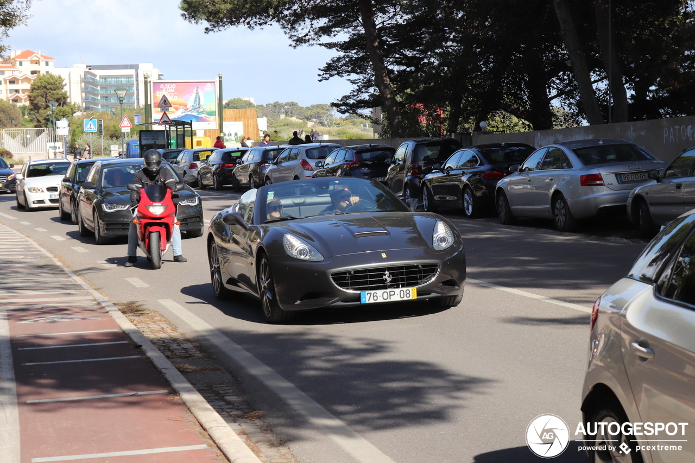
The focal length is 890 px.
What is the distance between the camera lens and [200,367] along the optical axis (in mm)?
6883

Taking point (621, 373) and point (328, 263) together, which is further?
point (328, 263)

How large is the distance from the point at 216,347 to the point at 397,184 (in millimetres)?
15313

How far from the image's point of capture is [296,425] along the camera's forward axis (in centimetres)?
526

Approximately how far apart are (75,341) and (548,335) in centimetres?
407

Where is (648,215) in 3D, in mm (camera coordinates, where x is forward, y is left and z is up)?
(13516, -4584, 248)

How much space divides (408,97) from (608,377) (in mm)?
33196

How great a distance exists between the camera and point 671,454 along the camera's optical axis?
3.03m

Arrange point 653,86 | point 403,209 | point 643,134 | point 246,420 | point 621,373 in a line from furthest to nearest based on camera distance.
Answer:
point 653,86 > point 643,134 > point 403,209 > point 246,420 > point 621,373

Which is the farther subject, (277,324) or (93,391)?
(277,324)

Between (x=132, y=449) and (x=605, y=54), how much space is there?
79.9 feet

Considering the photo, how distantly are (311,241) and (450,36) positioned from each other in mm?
28483

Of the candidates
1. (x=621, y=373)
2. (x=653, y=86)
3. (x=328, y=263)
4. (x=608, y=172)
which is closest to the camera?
(x=621, y=373)

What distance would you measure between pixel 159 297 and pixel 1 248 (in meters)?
7.50

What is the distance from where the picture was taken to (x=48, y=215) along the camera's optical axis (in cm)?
2658

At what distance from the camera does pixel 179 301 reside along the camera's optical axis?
10.3 m

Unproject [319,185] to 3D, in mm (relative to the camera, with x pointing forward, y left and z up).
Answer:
(9633, 304, 502)

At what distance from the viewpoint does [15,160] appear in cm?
7544

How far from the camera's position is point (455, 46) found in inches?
1331

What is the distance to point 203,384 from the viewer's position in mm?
6340

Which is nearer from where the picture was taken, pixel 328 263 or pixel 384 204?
pixel 328 263

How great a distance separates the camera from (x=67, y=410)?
18.1ft

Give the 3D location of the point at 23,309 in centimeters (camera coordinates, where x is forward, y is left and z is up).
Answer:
(964, 352, -84)
